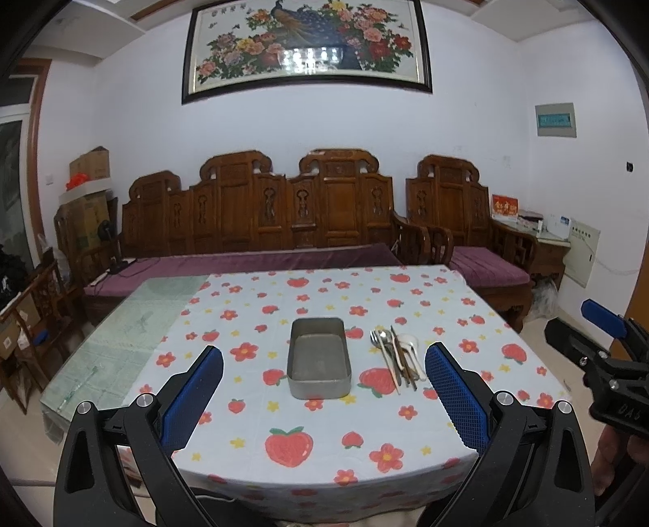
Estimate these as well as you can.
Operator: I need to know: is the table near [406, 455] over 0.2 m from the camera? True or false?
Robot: True.
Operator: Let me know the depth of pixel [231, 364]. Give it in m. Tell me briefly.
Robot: 0.51 m.
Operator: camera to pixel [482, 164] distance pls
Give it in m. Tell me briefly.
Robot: Somewhere near 1.55 m.
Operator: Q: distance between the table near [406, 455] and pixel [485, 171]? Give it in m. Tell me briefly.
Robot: It's about 1.98 m.
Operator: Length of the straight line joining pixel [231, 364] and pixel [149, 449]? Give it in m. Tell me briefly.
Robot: They're about 0.53 m apart.
